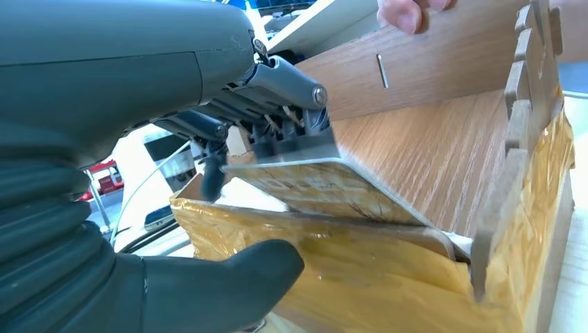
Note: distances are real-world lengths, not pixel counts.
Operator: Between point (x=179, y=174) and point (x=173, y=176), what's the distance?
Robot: ~1.5 cm
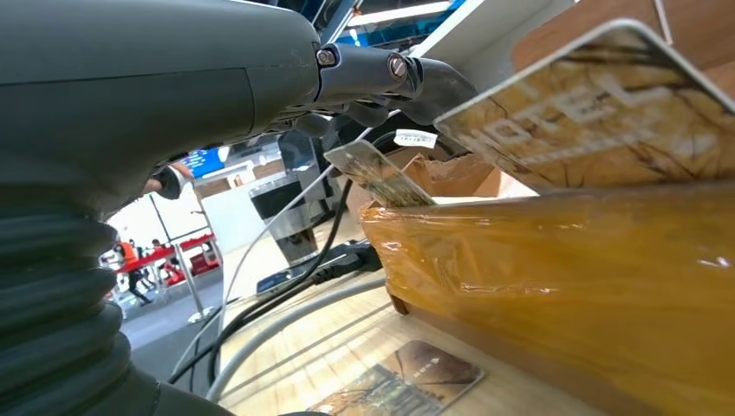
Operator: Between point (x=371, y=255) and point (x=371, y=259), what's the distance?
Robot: ~0.5 cm
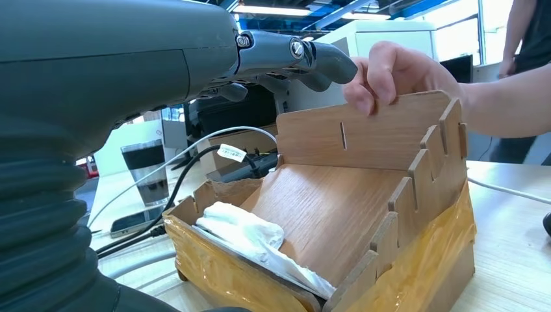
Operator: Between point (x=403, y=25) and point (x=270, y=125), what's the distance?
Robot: ~42.5 cm
